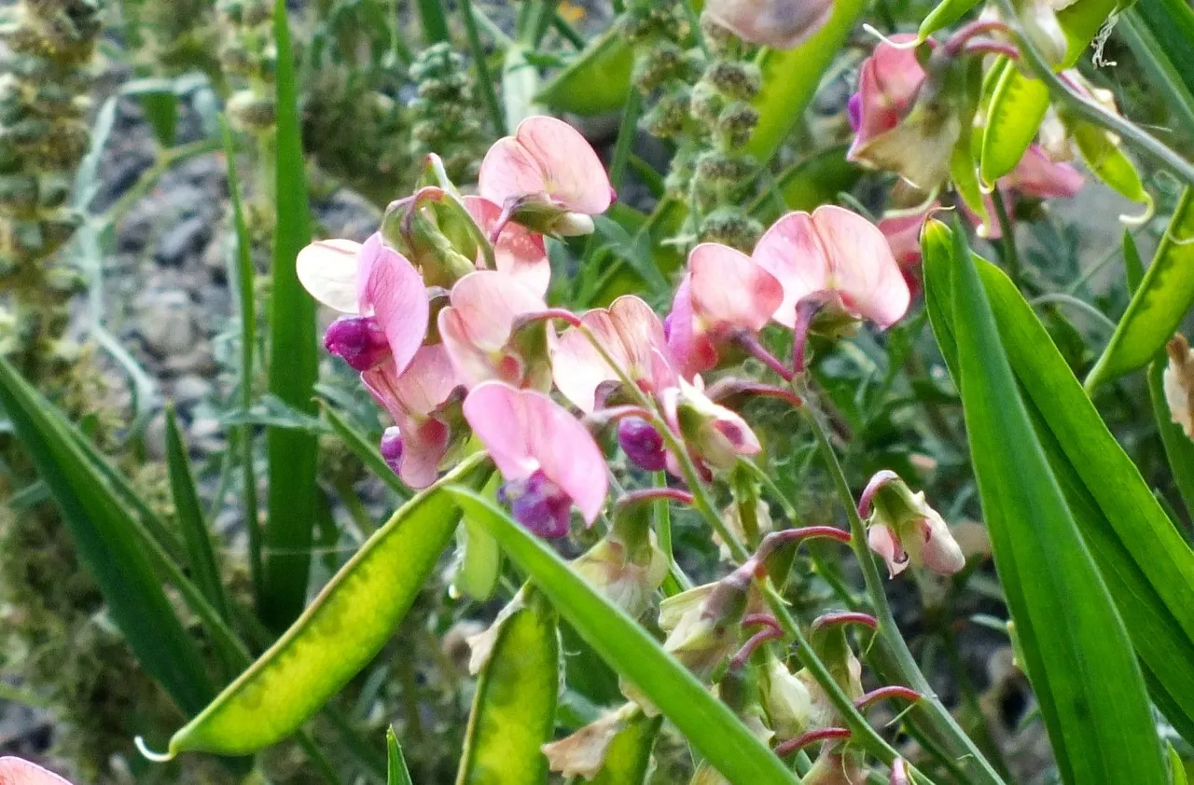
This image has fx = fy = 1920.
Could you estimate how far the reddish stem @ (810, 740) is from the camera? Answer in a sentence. The camera is 27.1 centimeters from the reddish stem @ (810, 740).
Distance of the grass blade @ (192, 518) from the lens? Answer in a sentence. It's about 52.5 centimeters away.
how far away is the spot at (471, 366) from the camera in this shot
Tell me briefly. Depth: 27.5 centimeters.
